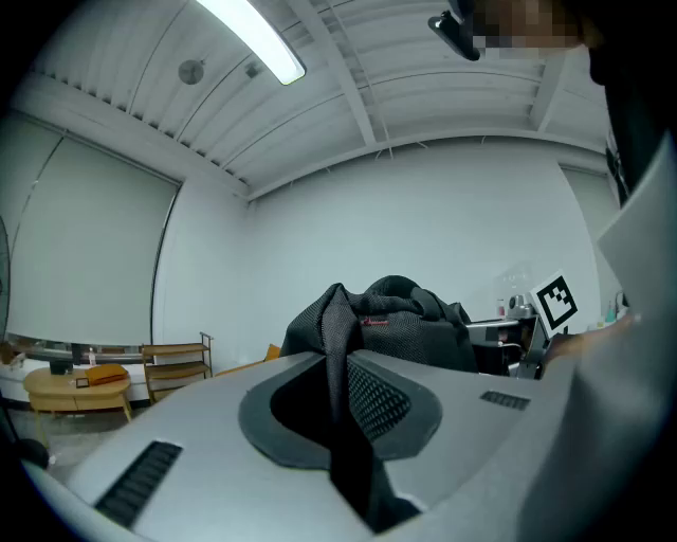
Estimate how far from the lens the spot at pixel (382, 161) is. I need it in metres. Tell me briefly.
About 1.49 m from the camera.

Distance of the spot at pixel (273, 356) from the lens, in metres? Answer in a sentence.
The camera is 1.43 m from the spot at pixel (273, 356).

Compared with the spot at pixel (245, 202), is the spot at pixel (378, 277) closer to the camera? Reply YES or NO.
YES

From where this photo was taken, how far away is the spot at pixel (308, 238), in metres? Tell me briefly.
Around 1.70 m.

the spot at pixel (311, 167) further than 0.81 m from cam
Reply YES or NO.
YES

